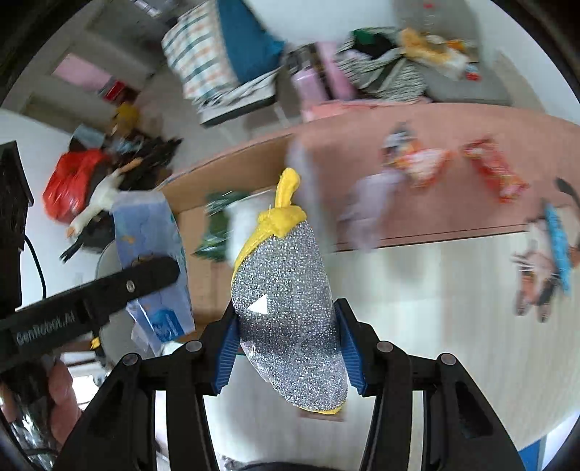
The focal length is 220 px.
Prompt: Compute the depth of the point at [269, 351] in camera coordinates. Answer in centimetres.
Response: 10.5 centimetres

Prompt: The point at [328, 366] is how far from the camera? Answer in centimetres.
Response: 10.4 centimetres

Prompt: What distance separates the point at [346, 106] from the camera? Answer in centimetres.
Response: 76.1 centimetres

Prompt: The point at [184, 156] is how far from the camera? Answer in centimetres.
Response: 162.0 centimetres

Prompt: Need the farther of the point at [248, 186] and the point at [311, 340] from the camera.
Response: The point at [248, 186]

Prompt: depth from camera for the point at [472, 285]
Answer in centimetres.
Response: 23.3 centimetres

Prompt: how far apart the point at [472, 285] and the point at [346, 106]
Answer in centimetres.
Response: 80.5 centimetres

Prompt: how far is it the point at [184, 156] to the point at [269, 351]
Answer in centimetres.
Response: 190.5 centimetres

